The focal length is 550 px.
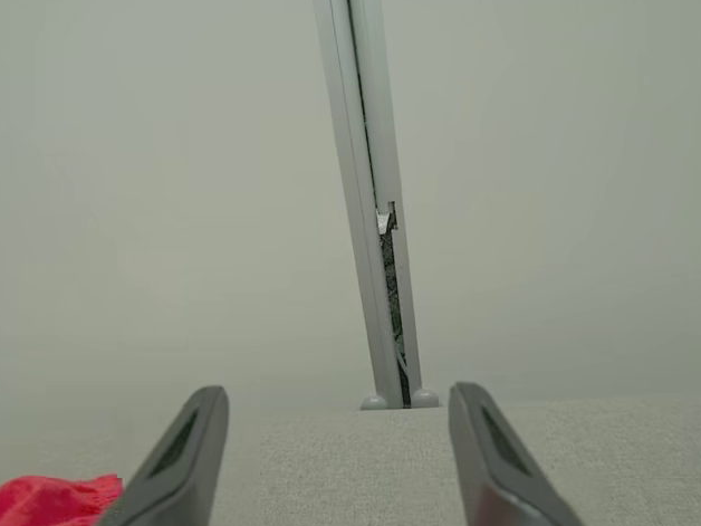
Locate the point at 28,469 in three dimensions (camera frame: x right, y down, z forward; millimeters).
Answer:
(-271, 173, 440)

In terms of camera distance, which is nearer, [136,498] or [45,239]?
[136,498]

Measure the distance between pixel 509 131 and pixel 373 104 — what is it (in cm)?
15.8

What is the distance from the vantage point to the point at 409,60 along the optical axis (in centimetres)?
63.8

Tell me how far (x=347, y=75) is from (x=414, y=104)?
84 millimetres

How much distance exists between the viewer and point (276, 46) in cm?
64.6

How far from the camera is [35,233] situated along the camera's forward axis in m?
0.740

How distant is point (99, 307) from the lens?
76.1 centimetres

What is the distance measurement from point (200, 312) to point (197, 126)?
0.243 metres

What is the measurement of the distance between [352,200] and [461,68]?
191 mm

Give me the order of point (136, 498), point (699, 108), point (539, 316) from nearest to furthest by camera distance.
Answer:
point (136, 498) < point (699, 108) < point (539, 316)

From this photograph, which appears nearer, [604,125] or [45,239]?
[604,125]

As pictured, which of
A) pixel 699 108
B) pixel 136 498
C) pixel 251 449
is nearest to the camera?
pixel 136 498

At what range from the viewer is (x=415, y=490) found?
0.342 m

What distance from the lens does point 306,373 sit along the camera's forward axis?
2.479 ft

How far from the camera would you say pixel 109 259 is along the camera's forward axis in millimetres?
740

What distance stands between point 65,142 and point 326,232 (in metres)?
0.353

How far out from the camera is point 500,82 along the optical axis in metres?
0.632

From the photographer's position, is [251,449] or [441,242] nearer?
[251,449]

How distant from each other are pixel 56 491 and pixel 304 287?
49.4cm

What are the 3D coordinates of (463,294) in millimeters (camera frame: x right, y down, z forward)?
(144, 41, 708)

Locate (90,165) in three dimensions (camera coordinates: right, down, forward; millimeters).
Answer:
(-333, -124, 706)

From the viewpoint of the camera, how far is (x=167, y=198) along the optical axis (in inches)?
27.88
